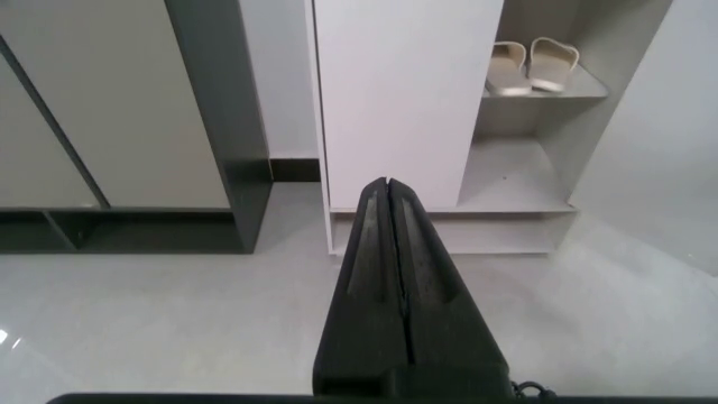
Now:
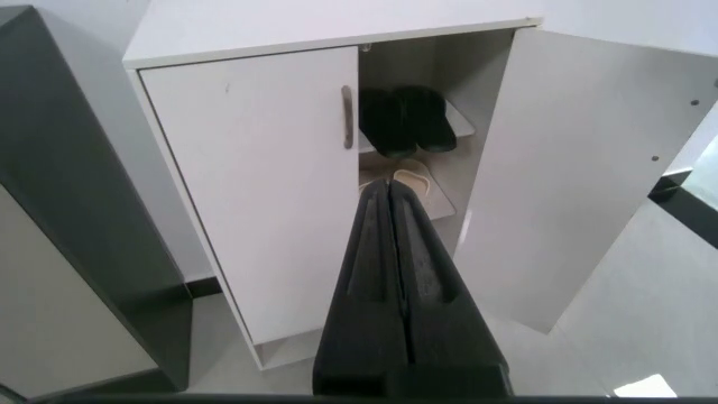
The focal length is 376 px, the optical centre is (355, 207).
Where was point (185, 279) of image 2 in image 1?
[270, 156]
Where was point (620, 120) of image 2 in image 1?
out of view
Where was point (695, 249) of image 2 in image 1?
out of view
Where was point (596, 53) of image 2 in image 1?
out of view
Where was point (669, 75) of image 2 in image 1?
out of view
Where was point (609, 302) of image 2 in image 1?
out of view
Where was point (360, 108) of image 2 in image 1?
out of view
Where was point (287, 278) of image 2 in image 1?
[388, 114]
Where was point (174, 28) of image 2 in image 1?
out of view
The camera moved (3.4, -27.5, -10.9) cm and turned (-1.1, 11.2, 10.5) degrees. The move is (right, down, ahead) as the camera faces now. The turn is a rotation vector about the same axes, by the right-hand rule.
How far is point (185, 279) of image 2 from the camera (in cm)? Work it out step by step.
Same point in image 1: (270, 156)
Lens distortion: small
Without the rotation = (270, 156) rotated by (1.1, -11.2, -10.5) degrees = (179, 169)
Disparity in y = 169 - 279 = -110 px
Pixels from centre = 169 - 207 = -38 px
Depth = (focal length * move down - pixels from centre * move ahead) / disparity = (376 * (-27.5) - (-38) * (-10.9)) / (-110) = (-10340 - 414.2) / (-110) = -10754.2 / (-110) = 97.8 cm
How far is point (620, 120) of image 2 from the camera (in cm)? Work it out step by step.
Same point in image 1: out of view, so can't triangulate
Estimated depth: about 48.1 cm
